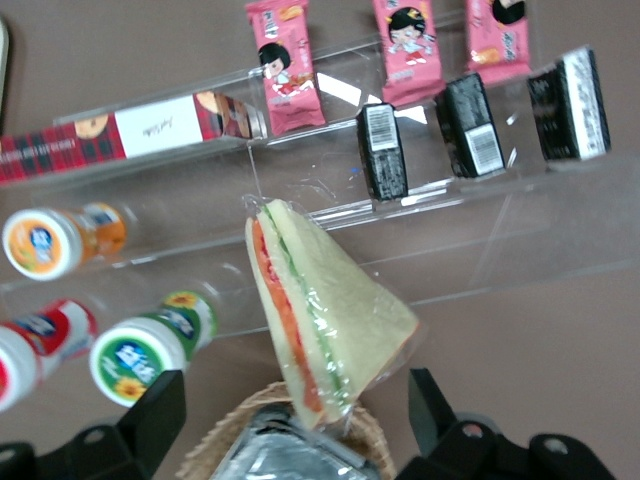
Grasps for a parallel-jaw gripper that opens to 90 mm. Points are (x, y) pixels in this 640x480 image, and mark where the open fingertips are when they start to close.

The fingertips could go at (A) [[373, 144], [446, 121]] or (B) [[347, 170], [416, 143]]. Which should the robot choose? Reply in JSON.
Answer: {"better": "B", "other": "finger_hits_object"}

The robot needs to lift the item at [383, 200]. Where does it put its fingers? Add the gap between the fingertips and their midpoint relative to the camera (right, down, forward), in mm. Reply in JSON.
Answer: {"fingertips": [[351, 165], [412, 151]], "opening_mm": 51, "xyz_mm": [47, -68, 317]}

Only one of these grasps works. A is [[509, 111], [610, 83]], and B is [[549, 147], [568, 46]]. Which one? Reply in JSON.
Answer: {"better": "A", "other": "finger_hits_object"}

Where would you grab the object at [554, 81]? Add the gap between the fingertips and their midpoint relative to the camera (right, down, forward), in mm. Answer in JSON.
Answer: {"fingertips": [[512, 114], [614, 118]], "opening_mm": 77, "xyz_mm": [186, -97, 298]}

